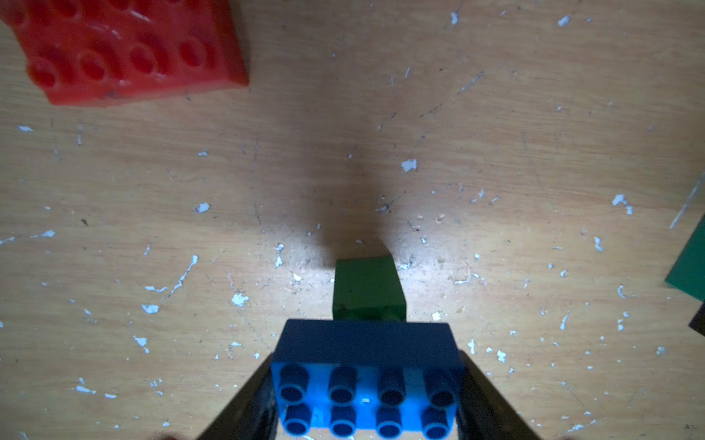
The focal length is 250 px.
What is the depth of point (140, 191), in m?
0.114
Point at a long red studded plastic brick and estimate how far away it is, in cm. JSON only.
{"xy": [108, 52], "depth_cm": 8.3}
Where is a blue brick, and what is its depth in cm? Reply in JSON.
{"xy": [361, 374], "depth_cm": 8.0}
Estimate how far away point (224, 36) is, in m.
0.087
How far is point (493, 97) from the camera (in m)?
0.109
